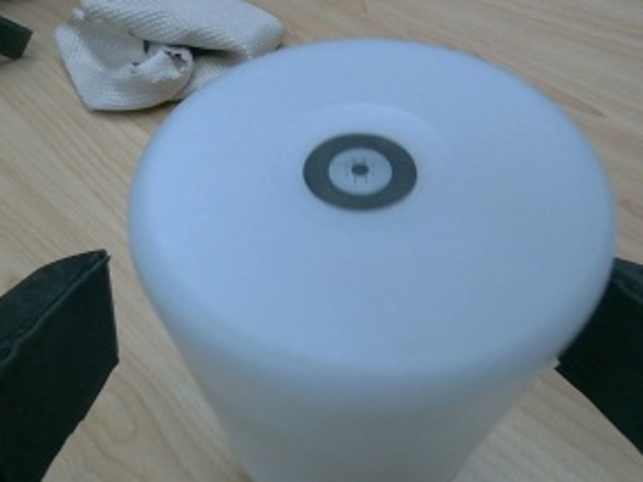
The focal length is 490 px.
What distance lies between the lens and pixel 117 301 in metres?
0.21

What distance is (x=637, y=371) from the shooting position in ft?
0.25

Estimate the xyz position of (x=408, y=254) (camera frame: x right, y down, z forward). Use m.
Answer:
(0.011, 0.002, 0.064)

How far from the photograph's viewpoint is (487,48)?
311mm

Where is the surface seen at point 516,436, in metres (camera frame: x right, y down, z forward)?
(0.067, 0.067, 0.172)

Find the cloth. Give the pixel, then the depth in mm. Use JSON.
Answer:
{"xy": [160, 30], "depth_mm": 290}

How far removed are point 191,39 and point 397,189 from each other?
0.874 feet

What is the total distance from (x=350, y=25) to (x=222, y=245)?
308mm

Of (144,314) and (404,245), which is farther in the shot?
(144,314)

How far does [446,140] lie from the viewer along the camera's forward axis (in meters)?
0.08

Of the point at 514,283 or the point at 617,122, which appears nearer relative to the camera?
the point at 514,283

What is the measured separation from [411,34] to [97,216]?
22.7cm

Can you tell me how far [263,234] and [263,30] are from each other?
0.901 feet

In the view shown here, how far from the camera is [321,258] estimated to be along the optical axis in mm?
64

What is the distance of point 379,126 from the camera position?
78mm

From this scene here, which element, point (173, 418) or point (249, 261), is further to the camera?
point (173, 418)

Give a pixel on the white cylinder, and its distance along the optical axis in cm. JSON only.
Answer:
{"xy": [366, 272], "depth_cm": 6.3}

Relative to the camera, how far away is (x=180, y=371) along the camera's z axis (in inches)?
7.38

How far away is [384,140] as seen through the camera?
0.08 m
